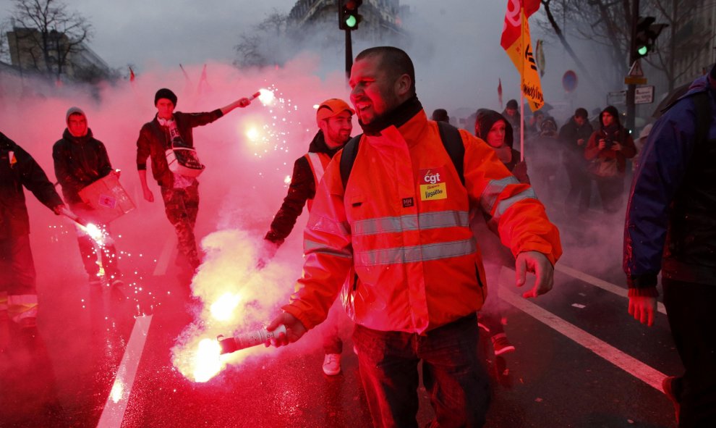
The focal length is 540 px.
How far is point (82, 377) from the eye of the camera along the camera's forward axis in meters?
4.21

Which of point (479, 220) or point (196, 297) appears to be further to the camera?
point (196, 297)

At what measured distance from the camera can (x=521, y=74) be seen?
21.0ft

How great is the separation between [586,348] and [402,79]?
9.82 feet

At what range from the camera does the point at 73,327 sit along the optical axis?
5.44m

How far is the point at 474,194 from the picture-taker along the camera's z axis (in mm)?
2273

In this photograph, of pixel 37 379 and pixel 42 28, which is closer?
pixel 37 379

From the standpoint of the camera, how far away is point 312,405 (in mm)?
3627

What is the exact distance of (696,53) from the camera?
38.8 meters

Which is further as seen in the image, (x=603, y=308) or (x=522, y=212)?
(x=603, y=308)

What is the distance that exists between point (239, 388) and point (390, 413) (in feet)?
6.12

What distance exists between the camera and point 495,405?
3.46 metres

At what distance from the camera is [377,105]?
227cm

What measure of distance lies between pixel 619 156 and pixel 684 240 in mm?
6927

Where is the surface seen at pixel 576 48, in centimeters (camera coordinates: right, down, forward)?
(2368, -1793, 5862)

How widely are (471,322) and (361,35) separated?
138 feet

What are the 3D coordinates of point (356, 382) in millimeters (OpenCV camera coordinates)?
(-8, 1215, 3924)

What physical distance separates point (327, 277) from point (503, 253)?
86.2 inches

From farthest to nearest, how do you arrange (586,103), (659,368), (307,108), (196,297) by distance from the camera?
1. (586,103)
2. (307,108)
3. (196,297)
4. (659,368)

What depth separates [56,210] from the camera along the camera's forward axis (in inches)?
224

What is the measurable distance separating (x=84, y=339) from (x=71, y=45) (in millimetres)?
30074

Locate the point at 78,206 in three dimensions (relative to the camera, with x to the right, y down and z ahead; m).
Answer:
(-3.45, -0.09, 6.69)

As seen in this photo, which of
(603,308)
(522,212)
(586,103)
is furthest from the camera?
(586,103)
